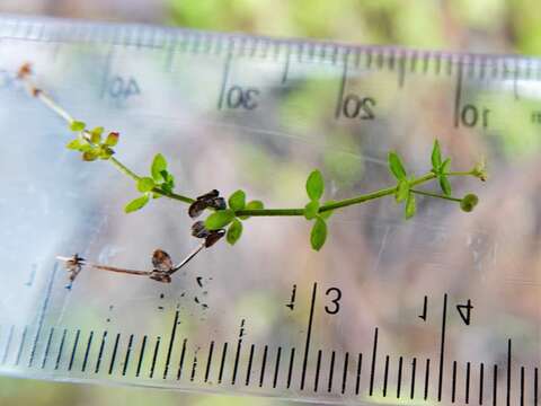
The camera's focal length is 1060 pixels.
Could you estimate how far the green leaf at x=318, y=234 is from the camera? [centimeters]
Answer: about 8.0 centimeters
